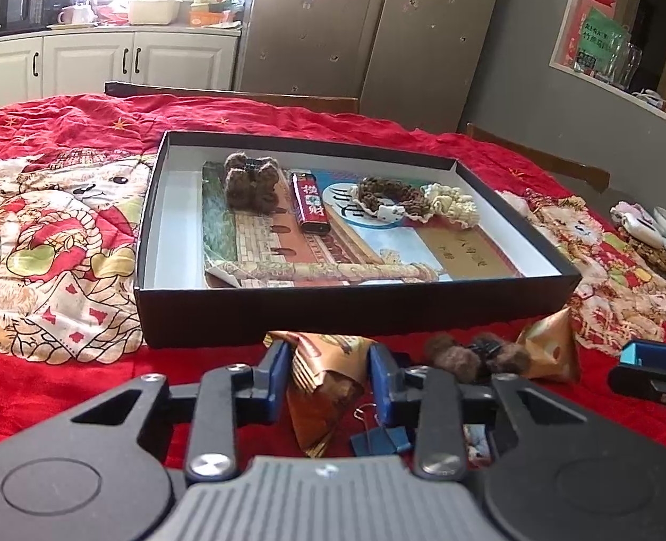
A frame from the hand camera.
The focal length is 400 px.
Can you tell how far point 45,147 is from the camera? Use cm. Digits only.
32.7
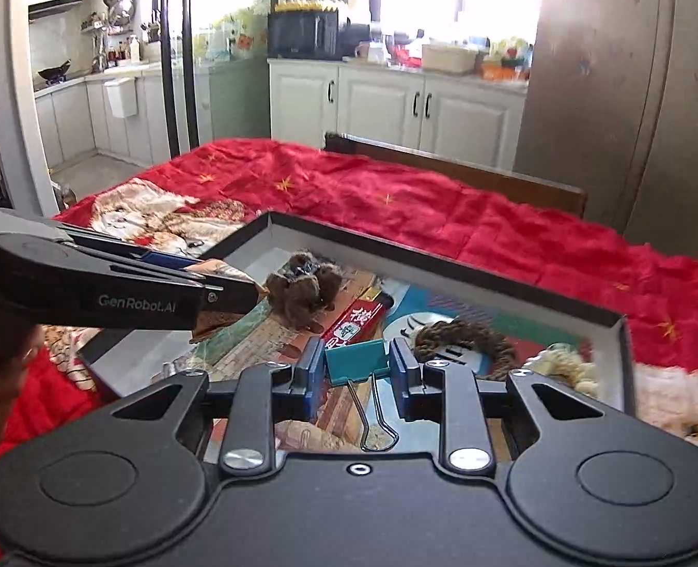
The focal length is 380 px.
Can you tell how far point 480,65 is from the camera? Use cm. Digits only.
147.9
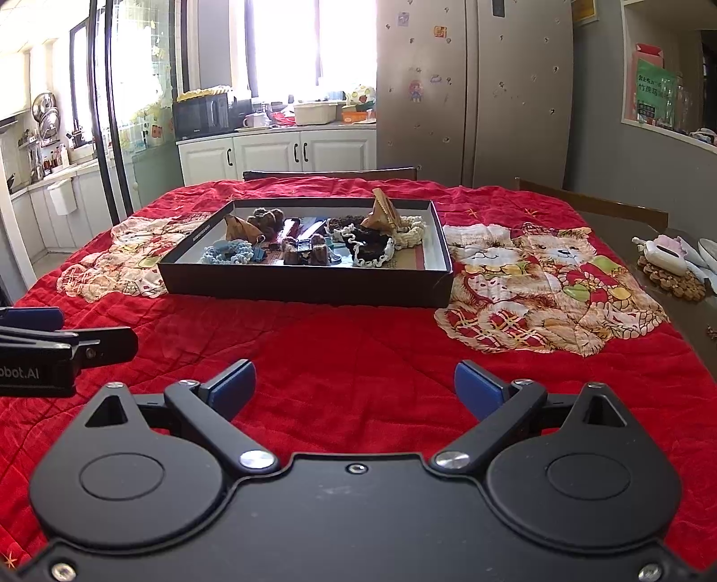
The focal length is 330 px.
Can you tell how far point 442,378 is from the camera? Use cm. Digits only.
24.4
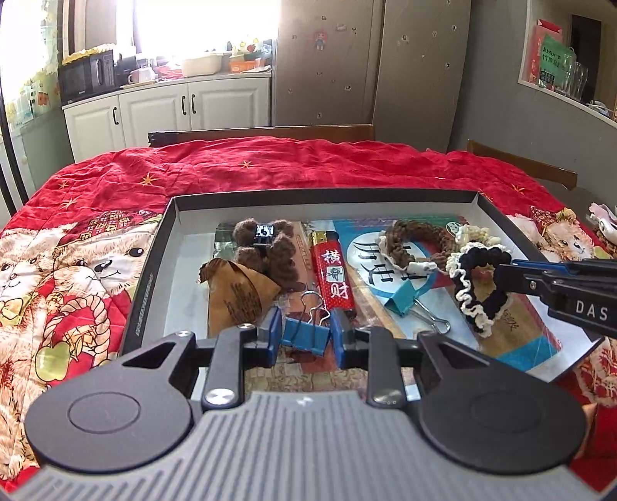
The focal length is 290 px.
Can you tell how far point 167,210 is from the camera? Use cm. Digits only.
21.1
